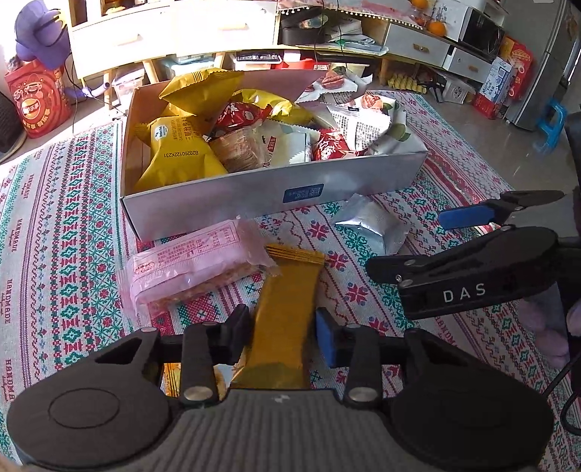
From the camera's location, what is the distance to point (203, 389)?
6.0 centimetres

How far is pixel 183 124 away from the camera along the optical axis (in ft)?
0.645

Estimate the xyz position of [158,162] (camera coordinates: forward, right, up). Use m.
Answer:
(0.171, -0.089, 0.051)

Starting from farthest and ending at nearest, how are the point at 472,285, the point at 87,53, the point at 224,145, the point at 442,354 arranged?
the point at 87,53 > the point at 224,145 > the point at 472,285 > the point at 442,354

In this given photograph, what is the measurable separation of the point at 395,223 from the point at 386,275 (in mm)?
50

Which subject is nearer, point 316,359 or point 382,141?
point 316,359

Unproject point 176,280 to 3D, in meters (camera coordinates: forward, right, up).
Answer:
(0.145, -0.063, -0.024)

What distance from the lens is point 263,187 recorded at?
0.186 m

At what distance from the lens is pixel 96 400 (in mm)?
46

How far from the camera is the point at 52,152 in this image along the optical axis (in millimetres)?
233

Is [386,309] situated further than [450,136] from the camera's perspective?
No

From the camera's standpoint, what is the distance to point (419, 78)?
1415 mm

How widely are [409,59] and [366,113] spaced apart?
1376mm

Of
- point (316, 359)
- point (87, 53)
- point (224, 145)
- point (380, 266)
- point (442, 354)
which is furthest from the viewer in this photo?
point (87, 53)

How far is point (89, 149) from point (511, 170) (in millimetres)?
1720

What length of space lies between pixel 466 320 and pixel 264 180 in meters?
0.180

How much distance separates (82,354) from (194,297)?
8.7 centimetres

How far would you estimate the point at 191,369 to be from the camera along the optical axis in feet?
0.225

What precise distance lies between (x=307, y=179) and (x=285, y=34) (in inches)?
40.63

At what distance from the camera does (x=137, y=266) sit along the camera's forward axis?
0.149m

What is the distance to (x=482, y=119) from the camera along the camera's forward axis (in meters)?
1.464

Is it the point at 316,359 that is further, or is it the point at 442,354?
the point at 316,359

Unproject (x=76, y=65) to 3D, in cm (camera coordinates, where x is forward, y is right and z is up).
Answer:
(63.5, -75.9, 63.1)
